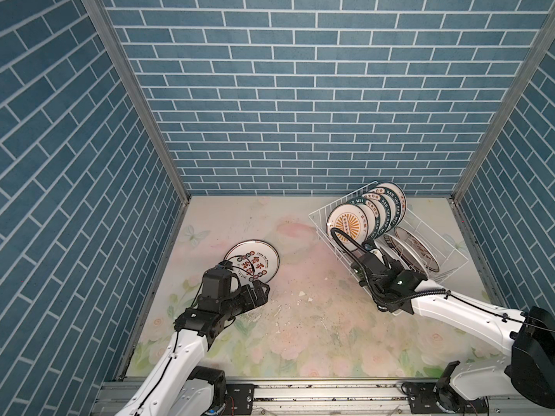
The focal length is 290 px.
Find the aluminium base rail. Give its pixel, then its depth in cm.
(236, 397), 74.8 cm
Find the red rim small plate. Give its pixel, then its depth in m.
(402, 196), 1.029 m
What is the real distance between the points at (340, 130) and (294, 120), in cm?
17.0
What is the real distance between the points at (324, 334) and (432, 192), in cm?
80.0
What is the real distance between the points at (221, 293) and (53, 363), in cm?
38.7
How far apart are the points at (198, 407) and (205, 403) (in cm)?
2.7
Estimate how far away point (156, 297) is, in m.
0.941
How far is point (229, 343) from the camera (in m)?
0.848
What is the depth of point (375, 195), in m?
1.059
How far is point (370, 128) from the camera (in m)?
1.022
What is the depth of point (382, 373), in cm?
79.8
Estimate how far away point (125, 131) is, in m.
0.878
